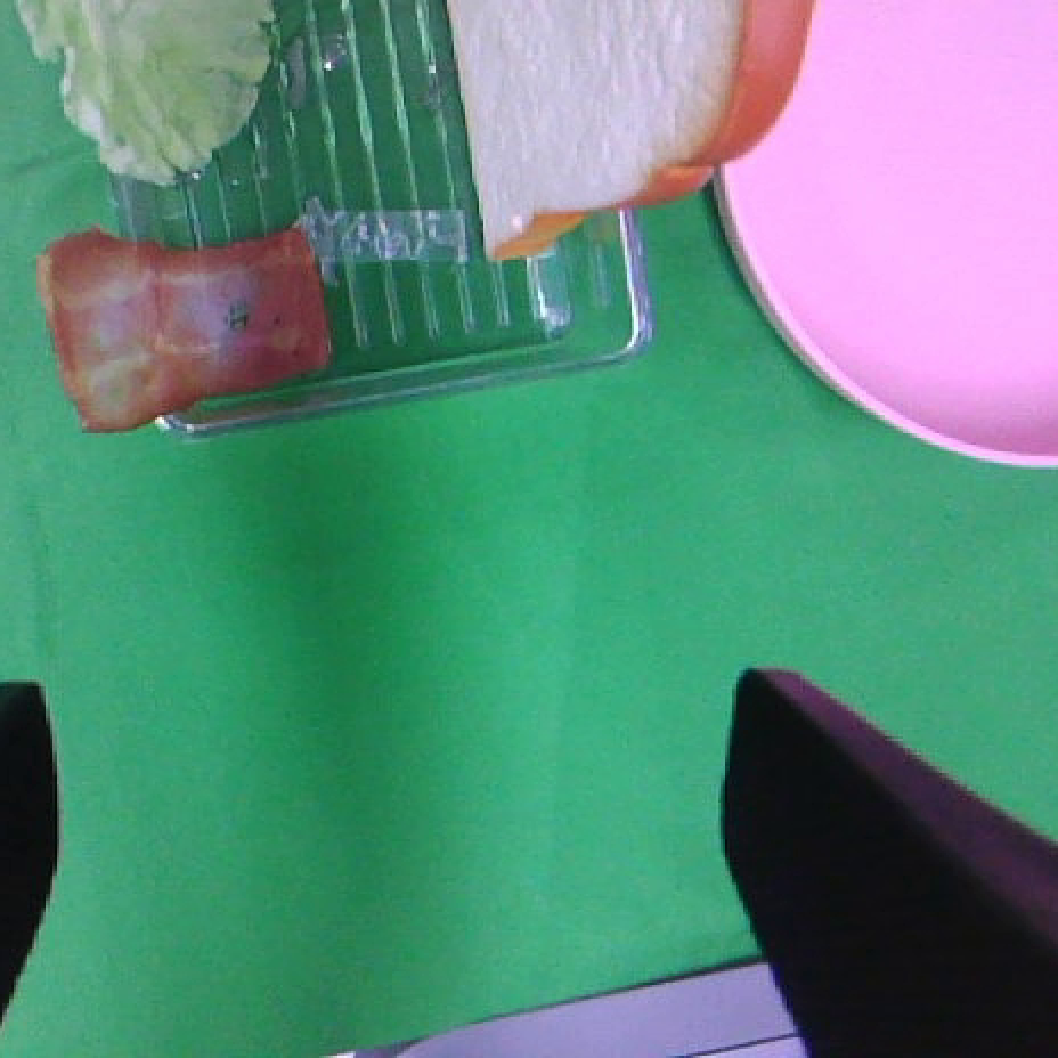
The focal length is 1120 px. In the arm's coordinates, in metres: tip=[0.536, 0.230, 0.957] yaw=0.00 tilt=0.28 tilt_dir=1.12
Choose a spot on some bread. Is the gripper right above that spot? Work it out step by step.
Bread: at (612, 78)
Where the gripper would land: (283, 481)
Error right in the picture: about 0.069 m
Error up in the picture: about 0.102 m
Picture right, in the arm's axes = (cos(yaw), sin(yaw)) = (cos(0.00), sin(0.00)) = (1.000, 0.000)
Picture up, in the arm's axes = (-sin(yaw), cos(yaw)) = (0.000, 1.000)
Move = error right * picture right + error up * picture up = 0.069 * (1.000, 0.000) + 0.102 * (0.000, 1.000) = (0.069, 0.102) m
New position = tip + move = (0.536, 0.230) + (0.069, 0.102) = (0.605, 0.332) m
Length of the move = sqrt(0.069^2 + 0.102^2) = 0.123 m
Lined up (within 0.02 m)? 0.123 >= 0.02, so no
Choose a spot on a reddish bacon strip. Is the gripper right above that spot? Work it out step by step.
Reddish bacon strip: at (160, 329)
Where the gripper would land: (283, 481)
Error right in the picture: about -0.034 m
Error up in the picture: about 0.045 m
Picture right, in the arm's axes = (cos(yaw), sin(yaw)) = (cos(0.00), sin(0.00)) = (1.000, 0.000)
Picture up, in the arm's axes = (-sin(yaw), cos(yaw)) = (0.000, 1.000)
Move = error right * picture right + error up * picture up = -0.034 * (1.000, 0.000) + 0.045 * (0.000, 1.000) = (-0.034, 0.045) m
New position = tip + move = (0.536, 0.230) + (-0.034, 0.045) = (0.502, 0.275) m
Length of the move = sqrt((-0.034)^2 + 0.045^2) = 0.056 m
Lined up (within 0.02 m)? 0.056 >= 0.02, so no
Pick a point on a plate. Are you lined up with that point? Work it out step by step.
Plate: at (922, 220)
Where the gripper would land: (283, 481)
Error right in the picture: about 0.197 m
Error up in the picture: about 0.082 m
Picture right, in the arm's axes = (cos(yaw), sin(yaw)) = (cos(0.00), sin(0.00)) = (1.000, 0.000)
Picture up, in the arm's axes = (-sin(yaw), cos(yaw)) = (0.000, 1.000)
Move = error right * picture right + error up * picture up = 0.197 * (1.000, 0.000) + 0.082 * (0.000, 1.000) = (0.197, 0.082) m
New position = tip + move = (0.536, 0.230) + (0.197, 0.082) = (0.733, 0.312) m
Length of the move = sqrt(0.197^2 + 0.082^2) = 0.213 m
Lined up (within 0.02 m)? 0.213 >= 0.02, so no
